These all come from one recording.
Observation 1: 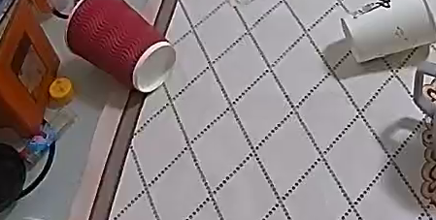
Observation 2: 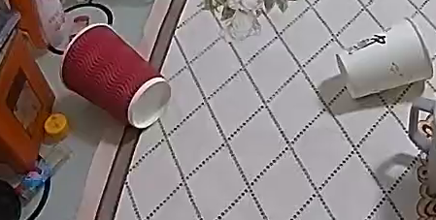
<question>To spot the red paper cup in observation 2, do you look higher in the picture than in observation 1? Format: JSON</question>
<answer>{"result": "no"}</answer>
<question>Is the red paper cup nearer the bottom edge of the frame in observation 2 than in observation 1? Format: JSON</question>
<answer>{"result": "yes"}</answer>
